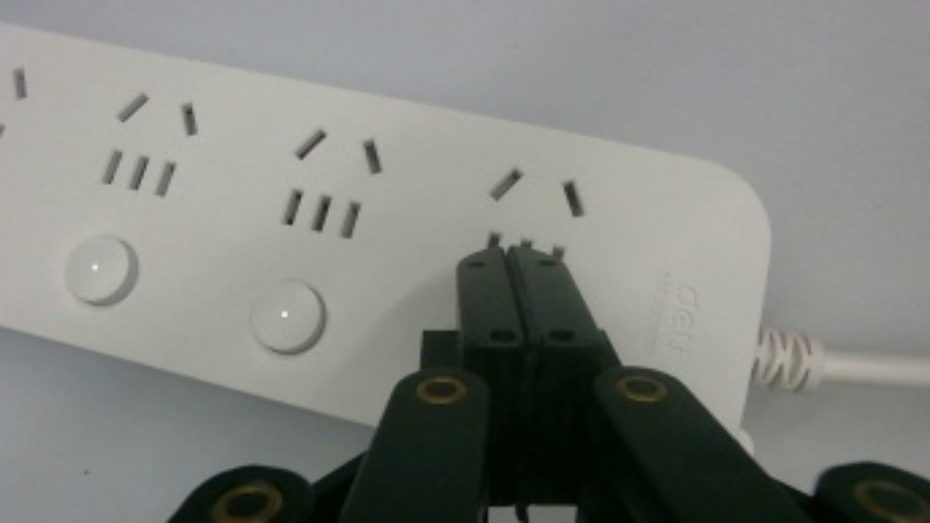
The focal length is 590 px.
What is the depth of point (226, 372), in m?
0.120
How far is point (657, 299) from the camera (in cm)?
11.5
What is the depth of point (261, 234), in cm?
12.6
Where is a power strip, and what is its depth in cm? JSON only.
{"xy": [207, 220], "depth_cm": 12.7}
